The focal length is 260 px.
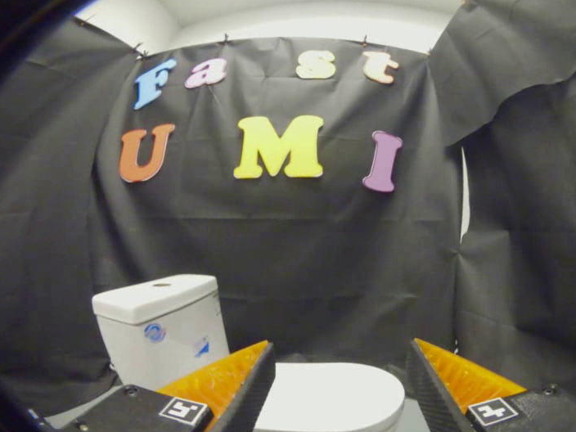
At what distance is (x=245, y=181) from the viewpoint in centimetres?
112.1

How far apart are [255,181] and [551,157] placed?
1075mm

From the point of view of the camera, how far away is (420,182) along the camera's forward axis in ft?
3.486

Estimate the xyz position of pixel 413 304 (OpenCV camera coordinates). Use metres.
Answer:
(0.558, 0.461, 1.031)

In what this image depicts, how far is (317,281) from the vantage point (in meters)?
1.123

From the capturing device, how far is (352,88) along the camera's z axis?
43.33 inches

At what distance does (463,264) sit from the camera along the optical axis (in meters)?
0.938

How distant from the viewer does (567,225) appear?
1.193 feet

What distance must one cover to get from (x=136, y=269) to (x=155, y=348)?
2.932 ft

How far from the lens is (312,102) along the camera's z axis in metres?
1.116

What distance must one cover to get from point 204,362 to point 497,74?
1317 mm

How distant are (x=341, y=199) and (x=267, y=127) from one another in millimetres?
497

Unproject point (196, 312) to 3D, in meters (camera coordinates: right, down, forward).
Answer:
(-0.230, 0.252, 0.562)

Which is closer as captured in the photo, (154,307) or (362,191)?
(154,307)

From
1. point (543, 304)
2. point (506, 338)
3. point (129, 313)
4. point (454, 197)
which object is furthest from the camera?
point (454, 197)

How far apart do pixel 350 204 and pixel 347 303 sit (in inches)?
20.11

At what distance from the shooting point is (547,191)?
0.435 meters

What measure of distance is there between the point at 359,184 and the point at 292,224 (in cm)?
35.0

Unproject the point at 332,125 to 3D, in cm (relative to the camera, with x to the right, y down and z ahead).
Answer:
(17.9, -46.7, 110.5)

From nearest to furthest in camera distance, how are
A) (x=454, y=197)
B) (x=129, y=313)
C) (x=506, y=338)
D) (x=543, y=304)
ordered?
1. (x=129, y=313)
2. (x=543, y=304)
3. (x=506, y=338)
4. (x=454, y=197)

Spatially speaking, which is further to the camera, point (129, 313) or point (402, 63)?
point (402, 63)

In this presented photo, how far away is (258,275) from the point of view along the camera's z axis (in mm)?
1131

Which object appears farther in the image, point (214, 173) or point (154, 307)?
point (214, 173)
